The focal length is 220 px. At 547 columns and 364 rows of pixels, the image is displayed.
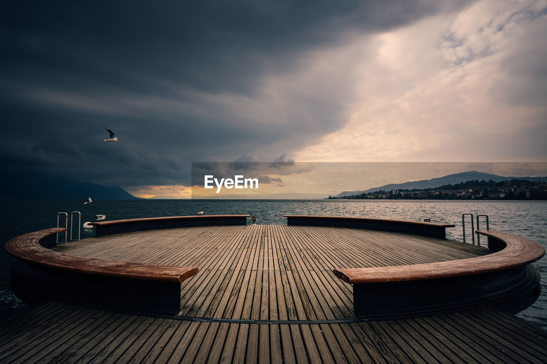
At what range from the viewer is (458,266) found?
9.61 feet

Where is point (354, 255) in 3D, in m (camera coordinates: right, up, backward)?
(1.98, -1.80, -5.31)

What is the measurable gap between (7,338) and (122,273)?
1136 mm

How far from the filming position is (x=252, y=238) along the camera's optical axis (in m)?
7.44

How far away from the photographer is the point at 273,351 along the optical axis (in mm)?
2074

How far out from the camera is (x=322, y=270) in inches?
168

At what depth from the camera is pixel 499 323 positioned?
8.30ft

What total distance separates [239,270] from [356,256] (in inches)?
112

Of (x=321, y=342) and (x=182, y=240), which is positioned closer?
(x=321, y=342)

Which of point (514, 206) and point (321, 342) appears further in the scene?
point (514, 206)

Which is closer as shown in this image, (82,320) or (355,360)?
(355,360)

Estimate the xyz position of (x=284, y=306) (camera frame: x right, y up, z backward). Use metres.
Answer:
(0.14, -1.65, -2.88)

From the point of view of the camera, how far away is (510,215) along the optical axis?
40031 millimetres

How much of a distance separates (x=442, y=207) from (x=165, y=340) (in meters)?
92.3

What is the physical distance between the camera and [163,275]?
8.53 ft

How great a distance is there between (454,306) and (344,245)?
3.65 metres

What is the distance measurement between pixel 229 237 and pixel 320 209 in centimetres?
4861

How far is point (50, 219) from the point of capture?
3247 cm

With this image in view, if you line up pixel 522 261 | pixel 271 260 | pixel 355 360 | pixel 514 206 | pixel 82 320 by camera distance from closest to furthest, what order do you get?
pixel 355 360, pixel 82 320, pixel 522 261, pixel 271 260, pixel 514 206

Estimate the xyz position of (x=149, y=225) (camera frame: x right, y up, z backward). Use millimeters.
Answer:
(-5158, -1835, -9102)

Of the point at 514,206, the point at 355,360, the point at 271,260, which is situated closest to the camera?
the point at 355,360

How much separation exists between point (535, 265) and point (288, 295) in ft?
37.6

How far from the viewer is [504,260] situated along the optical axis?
3307 millimetres
